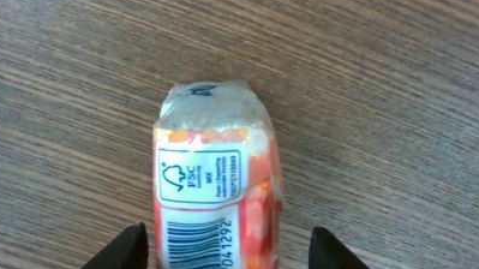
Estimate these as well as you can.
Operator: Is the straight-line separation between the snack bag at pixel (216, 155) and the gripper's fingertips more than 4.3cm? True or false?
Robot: false
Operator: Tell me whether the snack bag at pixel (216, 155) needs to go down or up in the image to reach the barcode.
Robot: down
